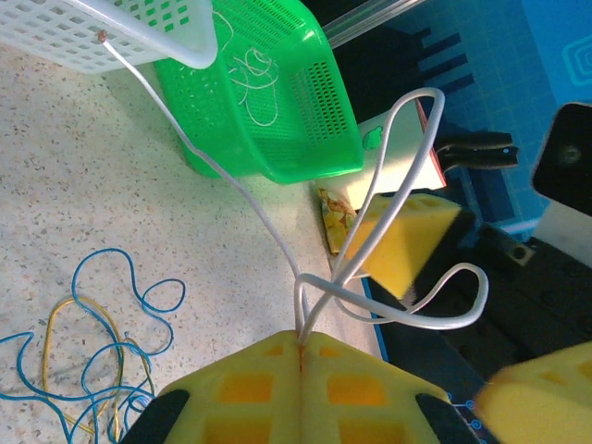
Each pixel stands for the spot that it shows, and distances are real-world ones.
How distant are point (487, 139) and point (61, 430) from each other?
2.051 ft

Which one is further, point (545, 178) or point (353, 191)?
point (353, 191)

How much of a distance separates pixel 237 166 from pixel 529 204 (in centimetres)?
56.1

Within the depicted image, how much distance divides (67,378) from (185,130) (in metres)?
0.23

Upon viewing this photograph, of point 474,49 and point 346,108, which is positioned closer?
point 346,108

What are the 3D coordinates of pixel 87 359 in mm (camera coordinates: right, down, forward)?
(-138, 91, 236)

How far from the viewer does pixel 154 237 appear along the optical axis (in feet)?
1.02

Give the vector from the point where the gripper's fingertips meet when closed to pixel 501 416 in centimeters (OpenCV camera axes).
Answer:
(5.0, 1.5, -0.4)

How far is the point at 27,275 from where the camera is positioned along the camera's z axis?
0.719 feet

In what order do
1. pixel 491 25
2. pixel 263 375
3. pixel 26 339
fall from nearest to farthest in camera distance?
pixel 263 375 → pixel 26 339 → pixel 491 25

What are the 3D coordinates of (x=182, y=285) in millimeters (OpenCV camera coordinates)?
(-102, 57, 323)

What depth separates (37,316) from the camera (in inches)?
8.58

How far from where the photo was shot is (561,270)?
0.15m

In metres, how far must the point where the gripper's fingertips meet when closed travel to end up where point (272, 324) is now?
0.34

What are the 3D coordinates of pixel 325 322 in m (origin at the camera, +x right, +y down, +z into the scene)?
(0.044, 0.151, 0.539)

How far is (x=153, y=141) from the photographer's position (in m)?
0.34

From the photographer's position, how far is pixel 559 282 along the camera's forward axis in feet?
0.49

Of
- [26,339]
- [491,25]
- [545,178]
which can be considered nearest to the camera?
[545,178]

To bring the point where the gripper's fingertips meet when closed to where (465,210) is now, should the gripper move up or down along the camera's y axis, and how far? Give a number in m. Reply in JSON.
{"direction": "up", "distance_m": 0.040}

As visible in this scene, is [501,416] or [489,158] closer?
[501,416]

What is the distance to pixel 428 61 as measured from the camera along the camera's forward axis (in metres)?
0.71

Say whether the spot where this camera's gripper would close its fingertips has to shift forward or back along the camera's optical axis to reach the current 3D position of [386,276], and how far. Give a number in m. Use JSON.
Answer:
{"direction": "forward", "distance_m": 0.086}

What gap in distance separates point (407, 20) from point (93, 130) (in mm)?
681

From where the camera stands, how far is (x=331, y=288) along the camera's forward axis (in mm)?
89

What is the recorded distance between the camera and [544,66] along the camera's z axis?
0.62 metres

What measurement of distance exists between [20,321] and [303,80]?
0.55 meters

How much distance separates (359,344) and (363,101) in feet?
1.65
